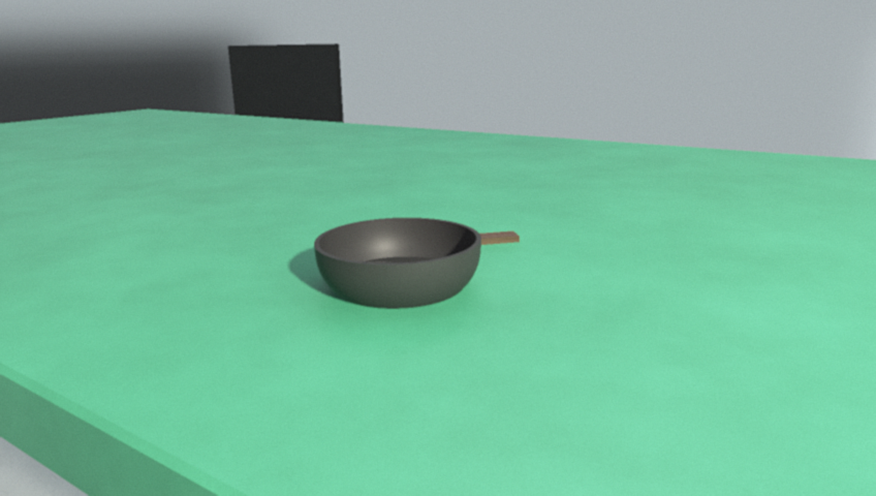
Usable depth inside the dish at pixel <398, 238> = 0.6 in
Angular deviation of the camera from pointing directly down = 73 deg
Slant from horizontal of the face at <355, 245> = 75 deg
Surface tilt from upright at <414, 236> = 11 deg
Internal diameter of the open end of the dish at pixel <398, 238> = 2.4 in
